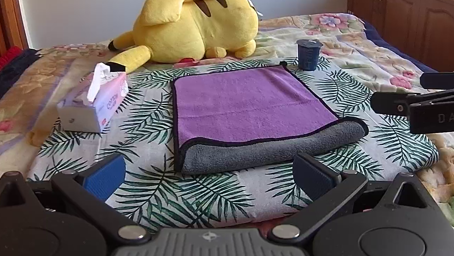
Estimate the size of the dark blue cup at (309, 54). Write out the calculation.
Actual size ≈ 7.7 cm
Endpoints: (309, 39), (309, 71)
Size in pixels = 71 − 39 = 32 px
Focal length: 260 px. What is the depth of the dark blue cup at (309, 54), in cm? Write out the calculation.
Depth = focal length × actual size / size in pixels = 260 × 7.7 / 32 = 62.6 cm
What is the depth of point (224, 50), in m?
0.757
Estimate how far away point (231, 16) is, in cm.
72.1
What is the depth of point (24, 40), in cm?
147.2
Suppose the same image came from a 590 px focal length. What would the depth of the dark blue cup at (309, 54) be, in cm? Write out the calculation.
Depth = focal length × actual size / size in pixels = 590 × 7.7 / 32 = 142.0 cm
